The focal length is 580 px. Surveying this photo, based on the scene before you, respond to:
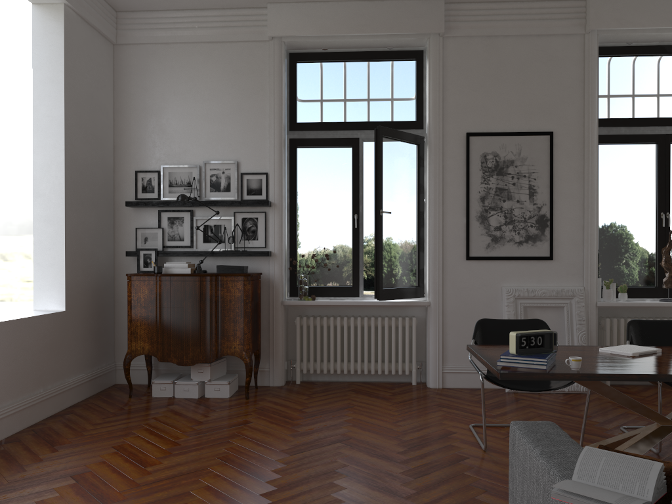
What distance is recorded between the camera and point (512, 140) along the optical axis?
6014 mm

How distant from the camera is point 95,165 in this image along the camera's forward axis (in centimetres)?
585

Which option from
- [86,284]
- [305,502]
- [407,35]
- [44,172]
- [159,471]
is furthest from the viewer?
[407,35]

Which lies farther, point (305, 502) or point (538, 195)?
point (538, 195)

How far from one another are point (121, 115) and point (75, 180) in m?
1.16

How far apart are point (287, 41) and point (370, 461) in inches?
173

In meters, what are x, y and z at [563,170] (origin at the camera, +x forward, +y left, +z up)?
(6.00, -2.35, 0.97)

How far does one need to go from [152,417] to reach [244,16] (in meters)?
4.13

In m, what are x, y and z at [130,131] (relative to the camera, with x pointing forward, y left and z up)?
(6.25, 2.20, 1.43)

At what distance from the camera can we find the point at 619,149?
6242 millimetres

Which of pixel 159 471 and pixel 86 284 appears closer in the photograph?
pixel 159 471

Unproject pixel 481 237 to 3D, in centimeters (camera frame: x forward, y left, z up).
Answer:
(604, -151, 29)

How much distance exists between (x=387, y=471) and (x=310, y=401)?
1.92 meters

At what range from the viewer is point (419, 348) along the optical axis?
648 cm

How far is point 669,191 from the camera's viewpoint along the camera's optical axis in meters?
6.19

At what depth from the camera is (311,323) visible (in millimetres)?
6275

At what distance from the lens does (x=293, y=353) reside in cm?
656

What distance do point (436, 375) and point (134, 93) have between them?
439 centimetres

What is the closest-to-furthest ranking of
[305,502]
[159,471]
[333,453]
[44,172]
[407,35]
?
1. [305,502]
2. [159,471]
3. [333,453]
4. [44,172]
5. [407,35]

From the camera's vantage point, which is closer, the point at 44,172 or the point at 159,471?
the point at 159,471

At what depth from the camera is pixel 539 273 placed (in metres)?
6.02

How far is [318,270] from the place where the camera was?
6435 millimetres

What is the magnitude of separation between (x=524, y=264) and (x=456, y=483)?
3.12 m
